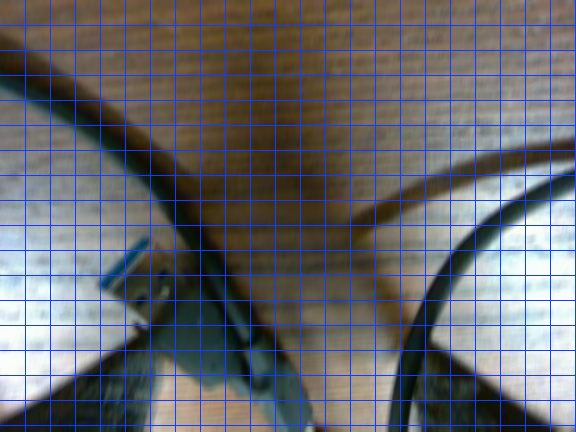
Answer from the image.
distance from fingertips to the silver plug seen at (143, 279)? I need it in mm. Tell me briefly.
Roughly 39mm.
